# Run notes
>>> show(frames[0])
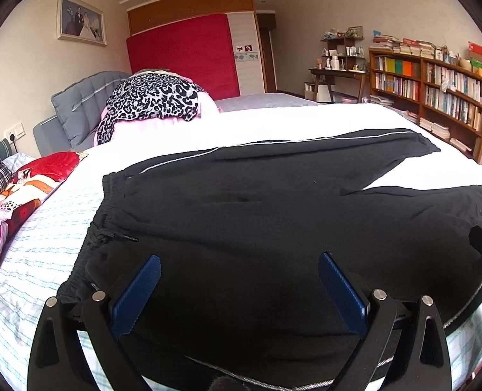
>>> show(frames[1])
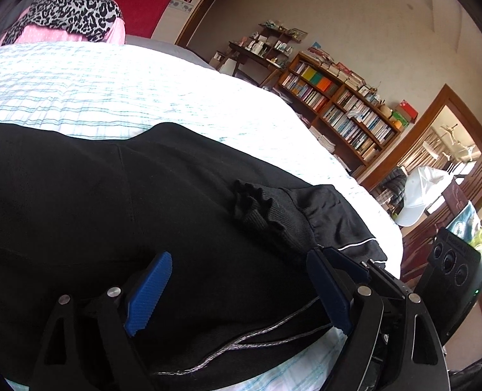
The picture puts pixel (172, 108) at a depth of 312 mm.
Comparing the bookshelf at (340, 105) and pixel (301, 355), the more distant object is the bookshelf at (340, 105).
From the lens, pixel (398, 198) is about 2730 mm away.
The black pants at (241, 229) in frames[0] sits 209 mm from the camera.
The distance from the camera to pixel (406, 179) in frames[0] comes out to 262 mm.
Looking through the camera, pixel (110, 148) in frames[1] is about 150 mm away.
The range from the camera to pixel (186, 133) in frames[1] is 227 mm.
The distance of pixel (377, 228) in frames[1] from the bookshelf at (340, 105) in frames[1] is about 1946 mm.
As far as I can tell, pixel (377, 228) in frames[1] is 424 mm from the camera.
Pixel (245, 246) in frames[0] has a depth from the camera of 190 mm.
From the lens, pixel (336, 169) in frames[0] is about 299 mm away.
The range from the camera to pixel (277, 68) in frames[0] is 4310 mm.
